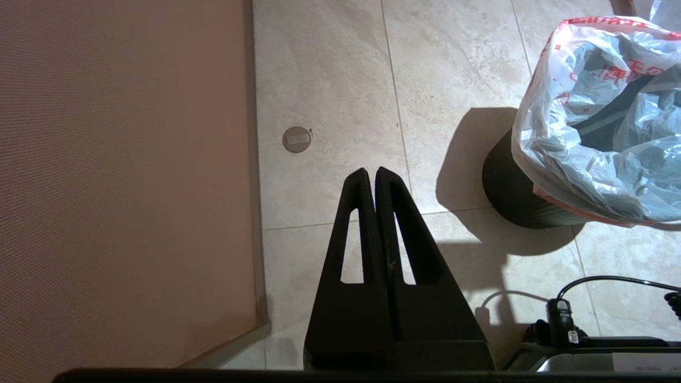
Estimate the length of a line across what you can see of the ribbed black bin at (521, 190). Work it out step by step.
Real size ≈ 17.8 cm
Opposite edges: (488, 153), (552, 226)
Size in the image = √((552 - 488)² + (226 - 153)²) = 97 px
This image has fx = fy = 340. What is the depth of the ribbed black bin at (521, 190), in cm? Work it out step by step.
Depth = focal length × real size / size in the image = 340 × 17.8 / 97 = 62.4 cm
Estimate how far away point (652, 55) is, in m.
0.442
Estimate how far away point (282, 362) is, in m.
0.625
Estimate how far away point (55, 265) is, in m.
0.229
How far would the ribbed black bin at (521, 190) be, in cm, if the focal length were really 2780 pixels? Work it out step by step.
Depth = focal length × real size / size in the image = 2780 × 17.8 / 97 = 510.1 cm
